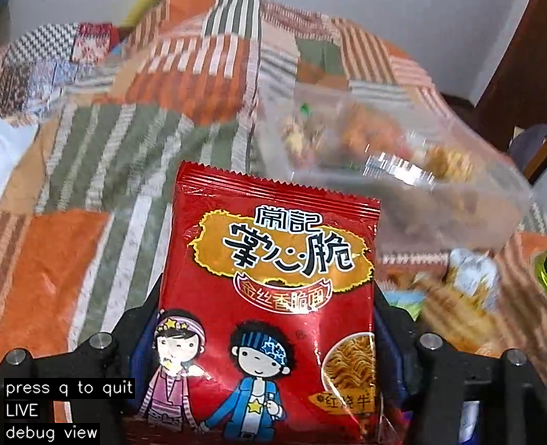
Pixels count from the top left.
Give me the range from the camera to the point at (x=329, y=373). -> 82 mm
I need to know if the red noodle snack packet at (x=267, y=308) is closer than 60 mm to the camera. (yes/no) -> no
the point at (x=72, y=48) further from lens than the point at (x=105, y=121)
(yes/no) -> yes
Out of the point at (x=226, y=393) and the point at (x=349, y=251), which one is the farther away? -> the point at (x=349, y=251)
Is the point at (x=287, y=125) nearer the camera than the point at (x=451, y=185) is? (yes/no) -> no
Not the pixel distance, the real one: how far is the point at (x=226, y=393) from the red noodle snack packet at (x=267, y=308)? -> 28 mm
